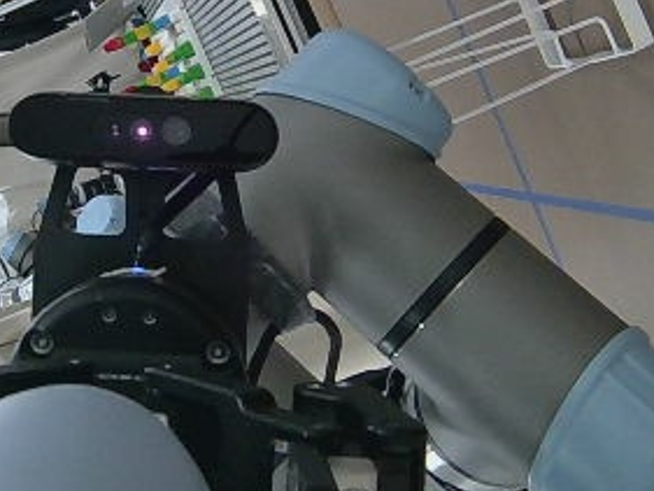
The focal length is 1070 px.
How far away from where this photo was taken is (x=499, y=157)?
3.488ft

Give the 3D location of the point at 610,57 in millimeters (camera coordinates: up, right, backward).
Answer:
(127, 188, -748)

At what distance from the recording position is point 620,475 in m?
0.446

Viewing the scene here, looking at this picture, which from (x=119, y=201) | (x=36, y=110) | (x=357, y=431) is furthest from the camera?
(x=119, y=201)

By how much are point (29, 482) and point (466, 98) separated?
3.058 feet

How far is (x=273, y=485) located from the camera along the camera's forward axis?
278mm

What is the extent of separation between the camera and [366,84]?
0.465 metres

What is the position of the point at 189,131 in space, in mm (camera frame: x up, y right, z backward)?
(35, -42, -329)

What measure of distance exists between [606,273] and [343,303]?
0.550 meters

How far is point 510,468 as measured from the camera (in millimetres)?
459

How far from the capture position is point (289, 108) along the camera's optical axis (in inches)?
18.14

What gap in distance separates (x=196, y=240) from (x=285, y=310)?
94 millimetres

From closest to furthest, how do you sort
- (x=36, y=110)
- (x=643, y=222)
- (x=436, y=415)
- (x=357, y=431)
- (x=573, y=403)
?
(x=357, y=431), (x=36, y=110), (x=573, y=403), (x=436, y=415), (x=643, y=222)

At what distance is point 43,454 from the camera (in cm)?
15.0

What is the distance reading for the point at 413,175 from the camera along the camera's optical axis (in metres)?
0.455

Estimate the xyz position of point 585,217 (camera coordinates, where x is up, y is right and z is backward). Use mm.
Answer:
(25, 213, -944)

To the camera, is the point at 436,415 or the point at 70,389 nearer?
the point at 70,389

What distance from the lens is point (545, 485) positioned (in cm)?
45.5

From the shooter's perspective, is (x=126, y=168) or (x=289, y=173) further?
(x=289, y=173)

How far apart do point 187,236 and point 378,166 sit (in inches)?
4.85

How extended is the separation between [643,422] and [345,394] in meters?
0.187

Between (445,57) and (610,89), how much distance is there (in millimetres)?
266
